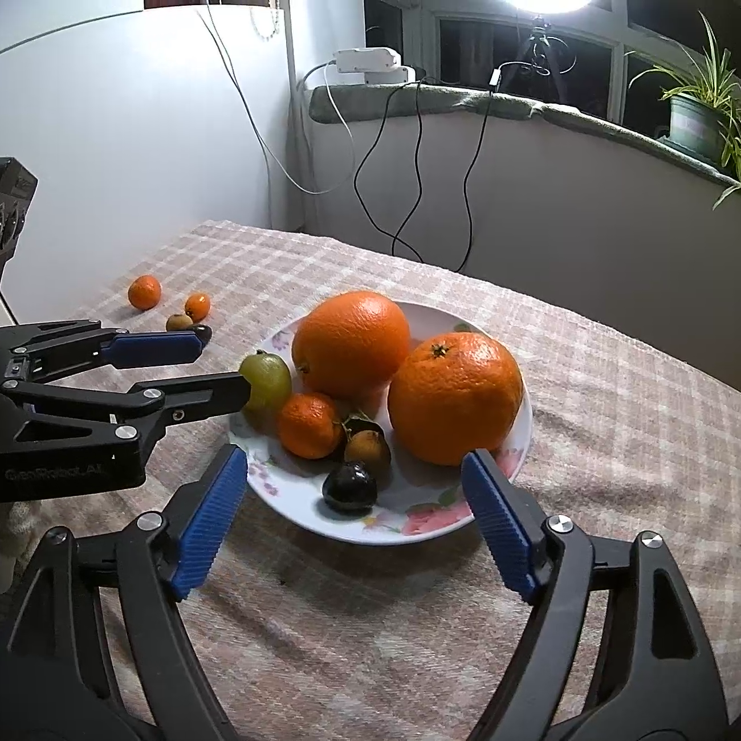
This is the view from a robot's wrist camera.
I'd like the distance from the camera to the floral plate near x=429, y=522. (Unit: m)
approximately 0.148 m

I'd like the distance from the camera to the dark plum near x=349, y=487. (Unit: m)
approximately 0.158 m

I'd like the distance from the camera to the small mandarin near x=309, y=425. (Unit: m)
approximately 0.181 m

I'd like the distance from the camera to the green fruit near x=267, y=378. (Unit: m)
approximately 0.188 m

